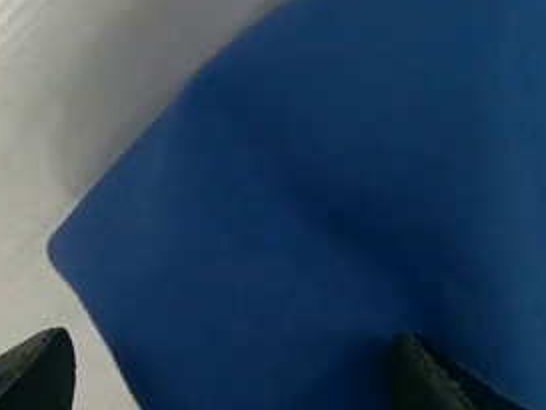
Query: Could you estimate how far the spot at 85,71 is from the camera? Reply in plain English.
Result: About 8.5 inches.
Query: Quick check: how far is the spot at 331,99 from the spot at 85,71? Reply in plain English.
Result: ~3.3 inches
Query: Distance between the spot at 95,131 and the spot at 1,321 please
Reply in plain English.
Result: 2.6 inches
